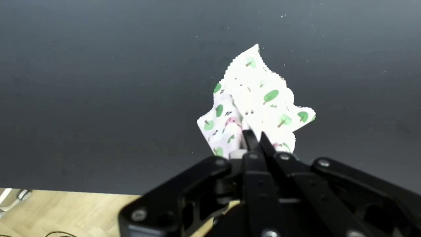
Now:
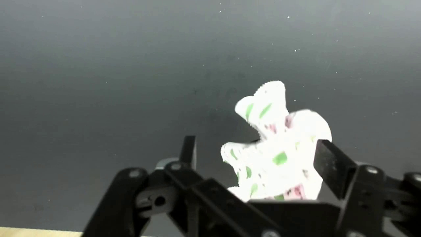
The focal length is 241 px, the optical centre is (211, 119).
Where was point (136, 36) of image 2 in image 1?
[135, 13]
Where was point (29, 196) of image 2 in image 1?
[56, 162]
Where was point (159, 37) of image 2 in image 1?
[154, 12]
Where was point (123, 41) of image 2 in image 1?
[123, 19]
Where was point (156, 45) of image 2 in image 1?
[153, 21]
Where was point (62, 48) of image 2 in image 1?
[72, 29]
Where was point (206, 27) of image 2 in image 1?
[197, 0]
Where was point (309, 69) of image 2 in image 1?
[296, 33]
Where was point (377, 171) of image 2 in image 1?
on the gripper
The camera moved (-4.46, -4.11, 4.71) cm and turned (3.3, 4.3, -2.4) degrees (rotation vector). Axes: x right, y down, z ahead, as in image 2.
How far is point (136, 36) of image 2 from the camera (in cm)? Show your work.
Same point in image 1: (135, 13)
Lens distortion: small
With the camera's turn undone = (135, 13) rotated by (-3.3, -4.3, 2.4) degrees = (121, 23)
Disparity in x = 121 − 136 = -15 px
Pixels from centre = 121 − 211 = -90 px
Depth = (focal length × move right − pixels from centre × move ahead) / disparity = (241 × (-4.46) − (-90) × 4.71) / (-15) = (-1074.86 − (-423.9)) / (-15) = -650.96 / (-15) = 43.4 cm
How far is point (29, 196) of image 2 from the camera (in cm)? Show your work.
Same point in image 1: (56, 162)
Lens distortion: small
With the camera's turn undone = (56, 162) rotated by (-3.3, -4.3, 2.4) degrees = (25, 172)
Disparity in y = 172 − 196 = -24 px
Pixels from centre = 172 − 119 = 53 px
Depth = (focal length × move down − pixels from centre × move ahead) / disparity = (241 × (-4.11) − 53 × 4.71) / (-24) = (-990.51 − 249.63) / (-24) = -1240.14 / (-24) = 51.7 cm
